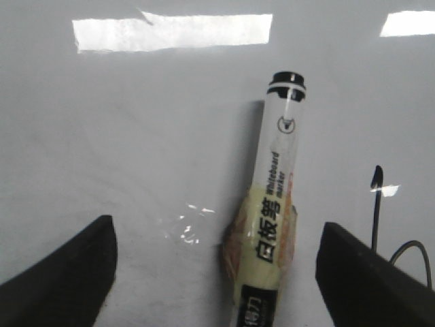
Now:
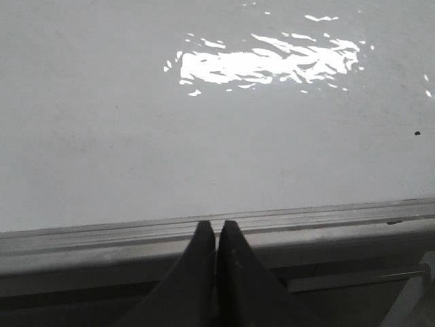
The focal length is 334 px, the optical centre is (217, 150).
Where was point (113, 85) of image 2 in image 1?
out of view
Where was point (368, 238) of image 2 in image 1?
out of view
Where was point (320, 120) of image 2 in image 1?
out of view
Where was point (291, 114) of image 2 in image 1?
out of view
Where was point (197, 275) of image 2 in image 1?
on the gripper
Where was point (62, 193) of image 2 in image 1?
out of view
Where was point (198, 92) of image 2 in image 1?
out of view
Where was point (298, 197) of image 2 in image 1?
out of view
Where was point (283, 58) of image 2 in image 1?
out of view
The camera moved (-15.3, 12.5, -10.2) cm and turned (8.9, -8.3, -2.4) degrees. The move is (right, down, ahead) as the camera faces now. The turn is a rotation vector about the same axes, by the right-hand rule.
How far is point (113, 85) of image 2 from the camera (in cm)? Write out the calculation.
Same point in image 1: out of view, so can't triangulate
Estimated depth ≈ 17.9 cm
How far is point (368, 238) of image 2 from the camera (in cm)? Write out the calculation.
Same point in image 1: out of view, so can't triangulate
Estimated depth ≈ 17.7 cm
